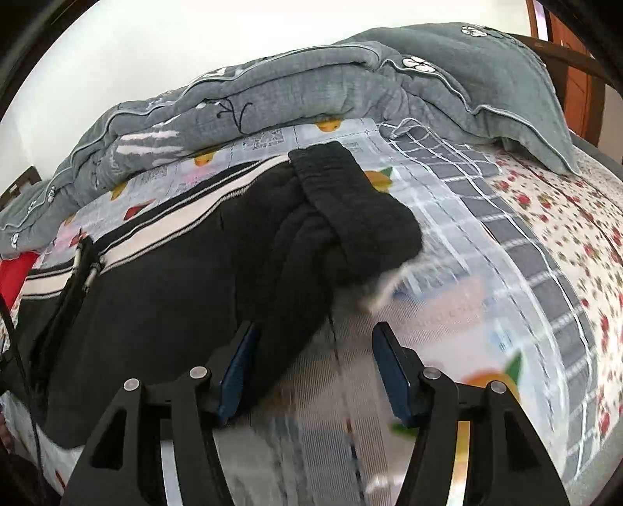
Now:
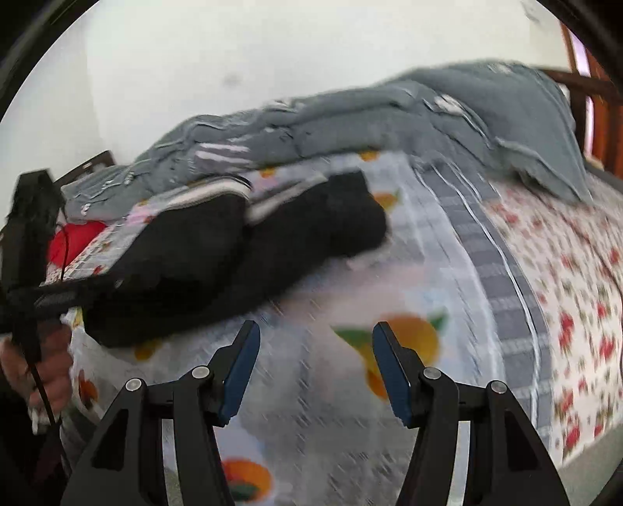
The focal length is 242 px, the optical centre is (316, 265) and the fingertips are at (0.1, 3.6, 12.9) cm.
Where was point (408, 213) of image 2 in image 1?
[417, 202]
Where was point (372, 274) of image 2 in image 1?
[408, 308]
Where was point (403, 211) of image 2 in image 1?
[406, 198]
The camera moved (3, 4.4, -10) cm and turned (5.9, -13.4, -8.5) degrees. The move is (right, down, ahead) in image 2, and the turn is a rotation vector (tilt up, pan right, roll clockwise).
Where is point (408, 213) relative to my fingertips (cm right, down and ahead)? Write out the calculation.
Match in image 1: (417, 202)
Lens distortion: small
Without the rotation = (417, 202) rotated by (-5.9, 13.4, 8.5) degrees = (497, 243)
Parallax in x = 497 - 408 = 89 px
Pixels from centre = 497 - 316 = 181 px
Depth = (focal length · move right - pixels from centre · move ahead) / parallax = (242 · 3 - 181 · (-10)) / 89 = (726 - (-1810)) / 89 = 2536 / 89 = 28.5 cm
Right of the camera ≈ 11.6 cm
Down from the camera ≈ -6.5 cm
From the fingertips = (right, down, depth) - fingertips = (11.6, -6.5, 28.5) - (0.1, 3.6, 12.9) = (11.5, -10.1, 15.6) cm
Would closing now pinch that exact spot? no
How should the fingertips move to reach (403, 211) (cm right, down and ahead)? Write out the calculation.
Match in image 1: (406, 198)
Lens distortion: small
Without the rotation = (406, 198) rotated by (-5.9, 13.4, 8.5) degrees = (483, 237)
Parallax in x = 483 - 403 = 80 px
Pixels from centre = 483 - 316 = 167 px
Depth = (focal length · move right - pixels from centre · move ahead) / parallax = (242 · 3 - 167 · (-10)) / 80 = (726 - (-1670)) / 80 = 2396 / 80 = 29.9 cm
Right of the camera ≈ 11.5 cm
Down from the camera ≈ -7.1 cm
From the fingertips = (right, down, depth) - fingertips = (11.5, -7.1, 29.9) - (0.1, 3.6, 12.9) = (11.4, -10.7, 17.0) cm
Would closing now pinch that exact spot? no
